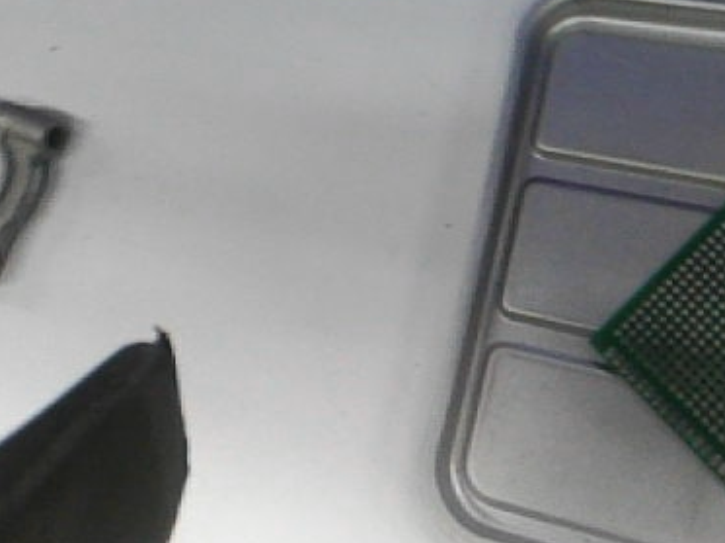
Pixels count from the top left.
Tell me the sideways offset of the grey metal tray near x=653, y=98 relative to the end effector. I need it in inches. 2 in to the right.
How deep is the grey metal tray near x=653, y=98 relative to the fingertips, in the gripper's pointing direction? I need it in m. Roughly 0.15 m.
